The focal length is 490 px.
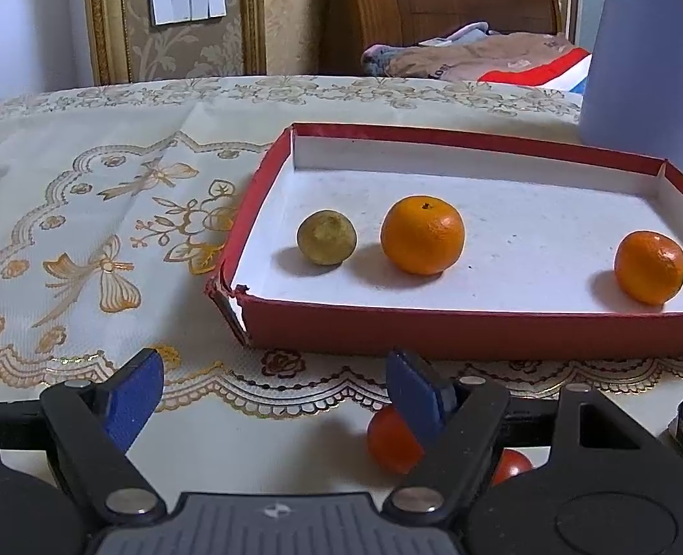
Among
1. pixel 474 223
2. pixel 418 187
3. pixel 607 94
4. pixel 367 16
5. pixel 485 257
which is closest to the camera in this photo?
pixel 485 257

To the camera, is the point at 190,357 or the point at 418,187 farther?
the point at 418,187

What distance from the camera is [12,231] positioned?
263 mm

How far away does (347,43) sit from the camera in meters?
1.120

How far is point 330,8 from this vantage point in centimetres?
111.5

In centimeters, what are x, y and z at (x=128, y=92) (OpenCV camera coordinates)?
(-25.9, -22.7, 53.0)

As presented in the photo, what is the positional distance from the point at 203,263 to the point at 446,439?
194 mm

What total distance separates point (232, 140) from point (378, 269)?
0.682ft

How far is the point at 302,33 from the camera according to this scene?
1.111 m

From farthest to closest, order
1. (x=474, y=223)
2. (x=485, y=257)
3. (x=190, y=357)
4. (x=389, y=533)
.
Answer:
(x=474, y=223)
(x=485, y=257)
(x=190, y=357)
(x=389, y=533)

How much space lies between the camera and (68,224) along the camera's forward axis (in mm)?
275

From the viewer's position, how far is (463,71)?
1.025m

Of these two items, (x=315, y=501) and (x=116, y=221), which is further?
(x=116, y=221)

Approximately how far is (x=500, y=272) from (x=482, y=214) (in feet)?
0.202

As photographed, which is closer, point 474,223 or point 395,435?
point 395,435

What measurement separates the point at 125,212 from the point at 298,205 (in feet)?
0.371

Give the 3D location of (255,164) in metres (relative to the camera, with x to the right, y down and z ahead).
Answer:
(-0.064, -0.084, 0.356)

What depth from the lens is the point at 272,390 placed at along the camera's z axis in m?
0.186

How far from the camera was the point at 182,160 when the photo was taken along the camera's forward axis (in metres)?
0.351

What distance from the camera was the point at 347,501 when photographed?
65mm

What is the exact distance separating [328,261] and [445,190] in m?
0.125

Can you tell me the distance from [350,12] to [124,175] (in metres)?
0.959

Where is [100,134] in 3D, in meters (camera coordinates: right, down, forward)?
(-0.225, -0.134, 0.407)
